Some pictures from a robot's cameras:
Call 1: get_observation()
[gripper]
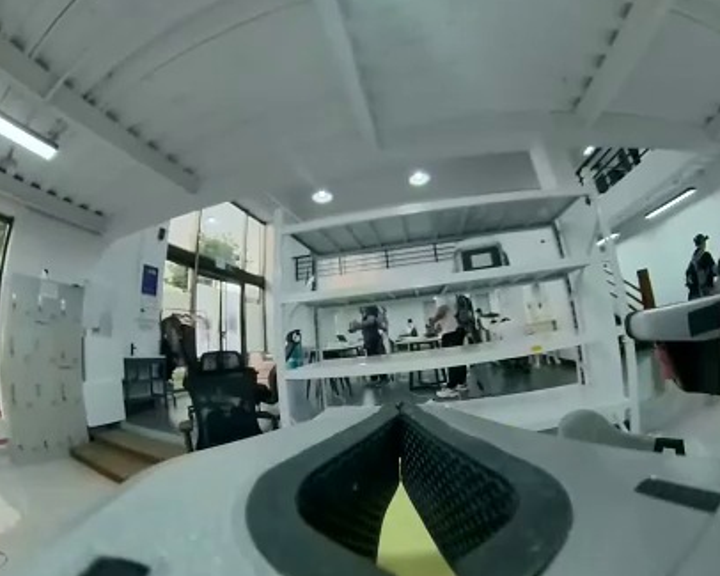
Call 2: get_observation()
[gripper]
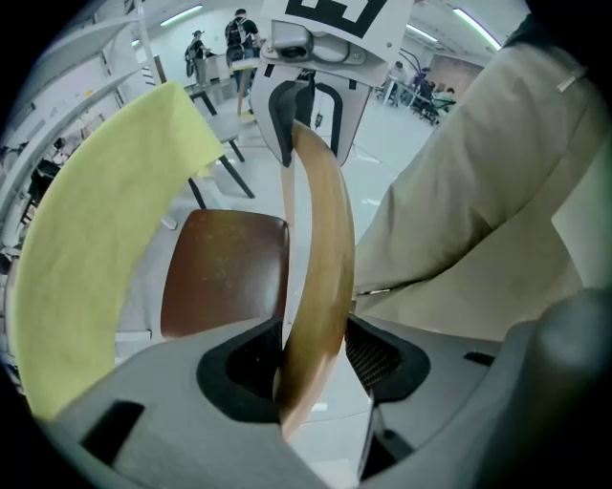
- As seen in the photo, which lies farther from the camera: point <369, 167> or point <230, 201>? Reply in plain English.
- Point <369, 167>, it's more distant.
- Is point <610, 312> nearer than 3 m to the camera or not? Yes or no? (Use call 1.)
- yes
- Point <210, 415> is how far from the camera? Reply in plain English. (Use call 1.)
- Around 1.70 m.
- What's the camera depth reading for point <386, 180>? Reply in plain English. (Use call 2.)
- The depth is 1.20 m.
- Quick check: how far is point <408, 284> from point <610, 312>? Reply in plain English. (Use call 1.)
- That's roughly 1.50 m.
